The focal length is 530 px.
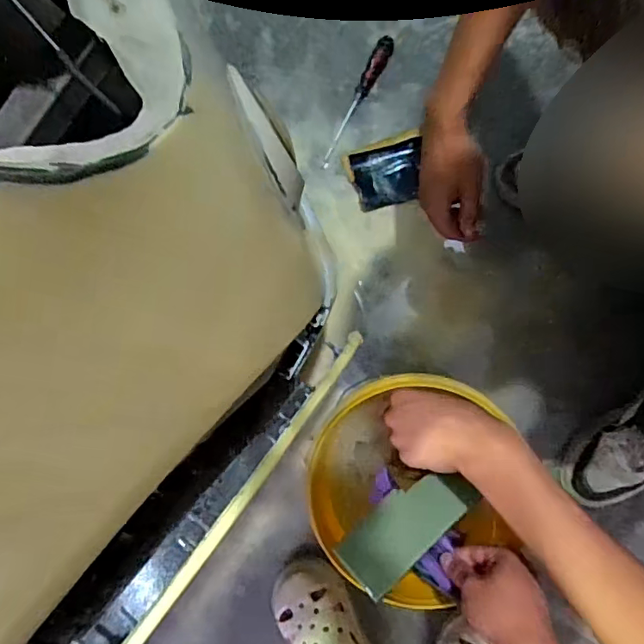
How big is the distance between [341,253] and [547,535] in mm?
556

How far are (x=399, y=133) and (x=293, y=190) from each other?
525 millimetres

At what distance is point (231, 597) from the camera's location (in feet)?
2.927

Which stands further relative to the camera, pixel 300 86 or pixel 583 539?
pixel 300 86

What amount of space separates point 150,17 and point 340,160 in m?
0.601

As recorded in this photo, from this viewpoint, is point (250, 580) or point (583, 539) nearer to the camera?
point (583, 539)

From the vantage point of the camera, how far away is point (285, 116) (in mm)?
904

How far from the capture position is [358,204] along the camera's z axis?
34.70 inches

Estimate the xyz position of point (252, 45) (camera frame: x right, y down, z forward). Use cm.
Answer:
(-11.9, -47.6, 91.4)

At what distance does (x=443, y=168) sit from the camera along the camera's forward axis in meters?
0.615

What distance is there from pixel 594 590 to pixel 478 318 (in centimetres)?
46.9

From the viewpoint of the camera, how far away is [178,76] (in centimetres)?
28.0

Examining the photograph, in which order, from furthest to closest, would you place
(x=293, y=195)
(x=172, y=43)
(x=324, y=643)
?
(x=324, y=643) > (x=293, y=195) > (x=172, y=43)

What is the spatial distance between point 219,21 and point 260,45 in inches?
3.61

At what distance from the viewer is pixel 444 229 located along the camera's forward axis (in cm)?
65.9

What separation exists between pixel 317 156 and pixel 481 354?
424 millimetres

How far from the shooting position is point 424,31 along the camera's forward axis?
2.853ft

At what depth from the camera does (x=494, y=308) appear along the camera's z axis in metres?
0.820

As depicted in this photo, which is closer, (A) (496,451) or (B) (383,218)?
(A) (496,451)

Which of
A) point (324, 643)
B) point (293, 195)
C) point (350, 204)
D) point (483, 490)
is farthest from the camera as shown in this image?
point (350, 204)

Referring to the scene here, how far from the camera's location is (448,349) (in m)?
0.854

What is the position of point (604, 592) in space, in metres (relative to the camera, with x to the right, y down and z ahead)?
(0.220, 0.211, 0.413)

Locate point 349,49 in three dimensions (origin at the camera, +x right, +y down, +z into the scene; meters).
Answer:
(0.046, -0.459, 0.895)
